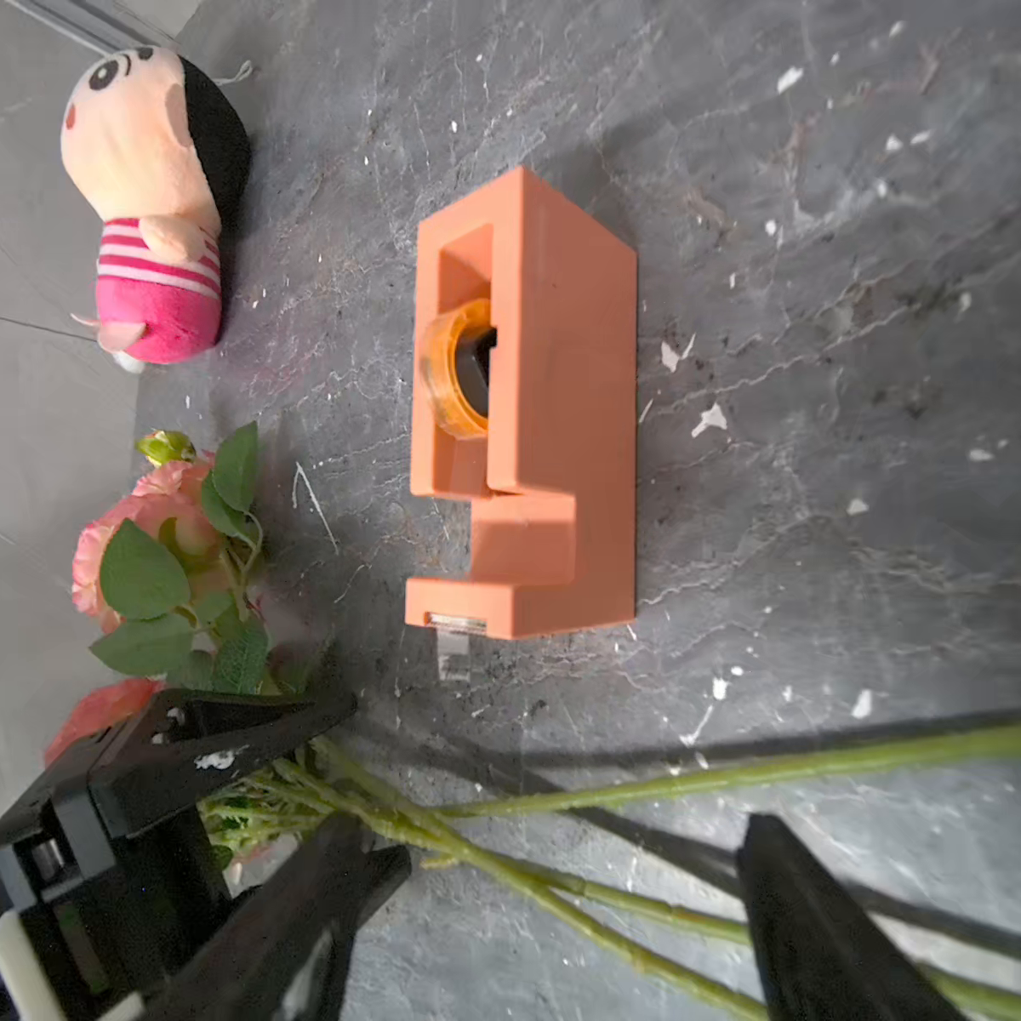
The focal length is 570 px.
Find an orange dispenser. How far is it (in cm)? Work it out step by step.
Position in the image: (524, 292)
Opposite edges: (519, 637), (524, 169)
Span in pixels = sqrt((524 - 519)**2 + (637 - 169)**2) = 468 px
Physical span ~ 11.0 cm
Depth = focal length * physical span / span in pixels = 570 * 11.0 / 468 = 13.4 cm
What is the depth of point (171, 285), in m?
0.37
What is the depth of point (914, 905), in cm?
13.1
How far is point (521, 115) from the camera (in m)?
0.23
